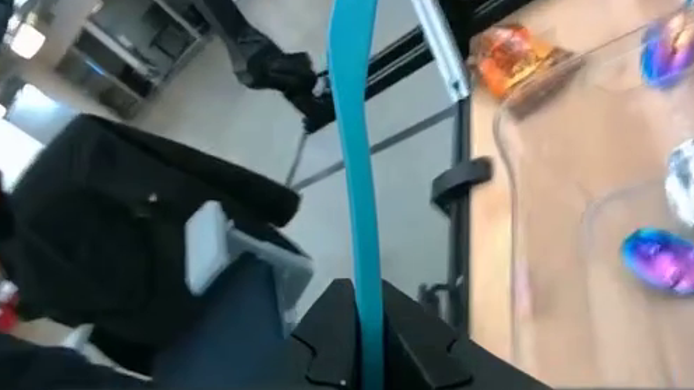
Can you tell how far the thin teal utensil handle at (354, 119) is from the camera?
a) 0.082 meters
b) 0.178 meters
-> a
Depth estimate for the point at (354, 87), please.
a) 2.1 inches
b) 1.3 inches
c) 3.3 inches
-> c
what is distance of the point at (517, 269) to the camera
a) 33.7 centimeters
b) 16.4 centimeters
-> a
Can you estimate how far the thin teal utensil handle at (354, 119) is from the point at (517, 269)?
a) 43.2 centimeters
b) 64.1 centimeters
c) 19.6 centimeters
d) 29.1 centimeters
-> d
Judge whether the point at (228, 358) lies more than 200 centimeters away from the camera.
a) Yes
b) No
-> b
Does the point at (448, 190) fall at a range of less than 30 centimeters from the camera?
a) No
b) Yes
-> a
